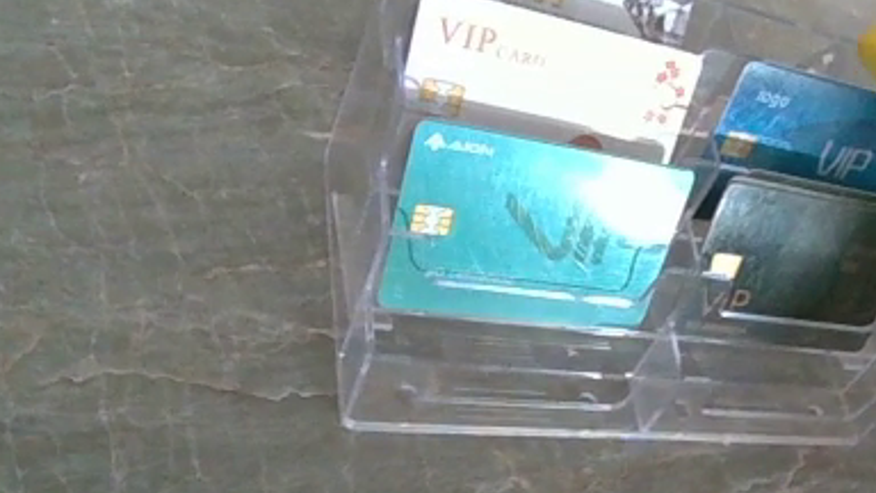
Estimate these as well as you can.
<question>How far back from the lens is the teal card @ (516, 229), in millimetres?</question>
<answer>254 millimetres</answer>
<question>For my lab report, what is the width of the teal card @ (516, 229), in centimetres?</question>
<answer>5.4 centimetres</answer>
